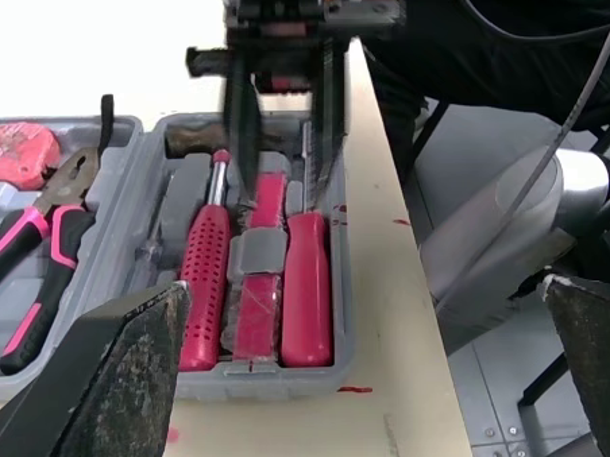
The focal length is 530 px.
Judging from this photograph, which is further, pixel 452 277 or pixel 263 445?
pixel 452 277

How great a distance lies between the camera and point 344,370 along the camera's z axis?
0.676 ft

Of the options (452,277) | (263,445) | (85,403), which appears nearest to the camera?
(85,403)

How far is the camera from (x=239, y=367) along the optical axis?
0.21 m

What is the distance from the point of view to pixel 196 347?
21.6 cm

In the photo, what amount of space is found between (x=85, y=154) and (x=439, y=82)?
2.212 feet

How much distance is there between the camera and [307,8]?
20.6cm

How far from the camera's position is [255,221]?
0.893 ft

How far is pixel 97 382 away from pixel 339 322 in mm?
168

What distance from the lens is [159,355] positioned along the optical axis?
86 mm

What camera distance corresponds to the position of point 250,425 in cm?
20.7

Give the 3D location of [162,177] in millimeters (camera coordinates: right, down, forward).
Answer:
(-82, -29, 309)

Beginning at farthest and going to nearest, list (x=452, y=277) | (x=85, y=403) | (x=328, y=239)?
1. (x=452, y=277)
2. (x=328, y=239)
3. (x=85, y=403)

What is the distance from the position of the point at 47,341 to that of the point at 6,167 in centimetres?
13.9

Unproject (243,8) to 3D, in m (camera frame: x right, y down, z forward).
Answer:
(-0.024, -0.085, 0.209)

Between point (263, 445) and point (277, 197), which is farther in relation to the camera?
point (277, 197)

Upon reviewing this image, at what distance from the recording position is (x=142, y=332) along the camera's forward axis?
78 millimetres

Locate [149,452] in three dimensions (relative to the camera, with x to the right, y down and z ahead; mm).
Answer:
(-23, 34, 79)

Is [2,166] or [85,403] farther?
[2,166]

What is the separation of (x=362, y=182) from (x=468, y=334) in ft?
0.73

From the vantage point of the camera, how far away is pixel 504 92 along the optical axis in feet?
2.79

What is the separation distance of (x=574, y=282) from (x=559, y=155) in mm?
319

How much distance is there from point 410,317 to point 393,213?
0.241ft
